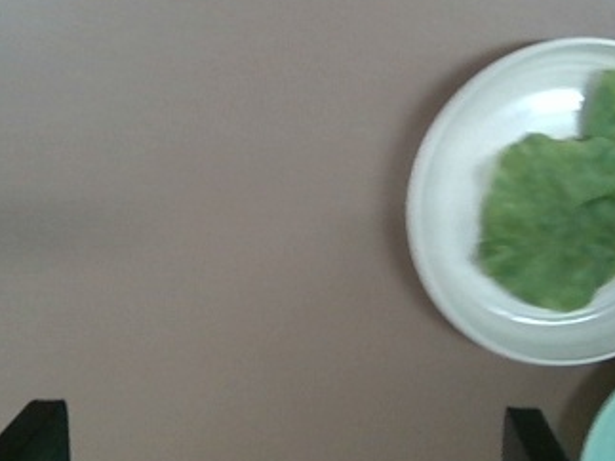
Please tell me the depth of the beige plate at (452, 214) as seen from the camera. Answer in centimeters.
43.1cm.
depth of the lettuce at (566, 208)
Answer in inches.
Roughly 16.9in.
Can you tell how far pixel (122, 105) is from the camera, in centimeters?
Roughly 42.6cm from the viewpoint.
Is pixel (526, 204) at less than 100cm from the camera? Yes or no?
yes
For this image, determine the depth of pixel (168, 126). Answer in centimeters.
43.0cm, roughly.
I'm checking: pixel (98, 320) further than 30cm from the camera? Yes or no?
yes
